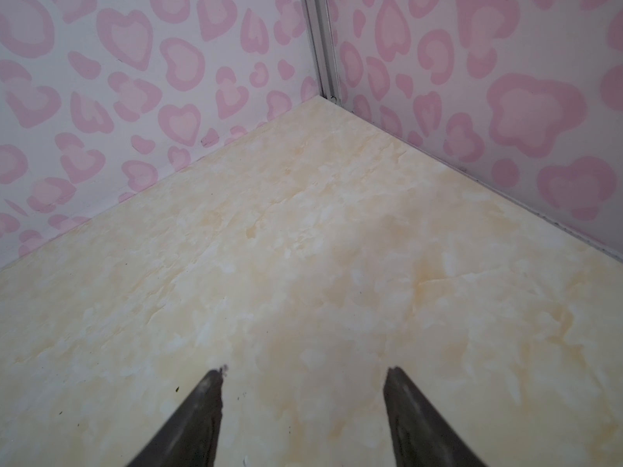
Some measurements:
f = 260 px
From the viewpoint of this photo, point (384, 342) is 0.22 meters away.
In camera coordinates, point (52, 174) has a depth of 0.42 meters.
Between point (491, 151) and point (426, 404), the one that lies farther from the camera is point (491, 151).
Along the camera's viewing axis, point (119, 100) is 0.42 meters out.
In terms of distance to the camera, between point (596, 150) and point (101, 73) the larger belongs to point (101, 73).
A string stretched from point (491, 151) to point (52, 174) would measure 0.66 meters.
